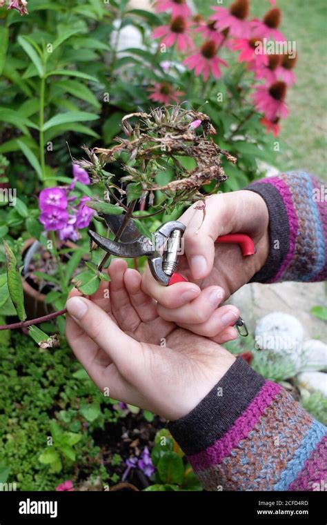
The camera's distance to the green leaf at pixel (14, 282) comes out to 82.5 cm.
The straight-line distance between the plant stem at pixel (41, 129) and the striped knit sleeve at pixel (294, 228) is 35.4 cm.
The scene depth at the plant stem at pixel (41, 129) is 113.7 cm.
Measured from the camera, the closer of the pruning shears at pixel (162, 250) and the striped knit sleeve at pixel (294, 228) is the pruning shears.
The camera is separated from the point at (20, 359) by 119.9 cm.
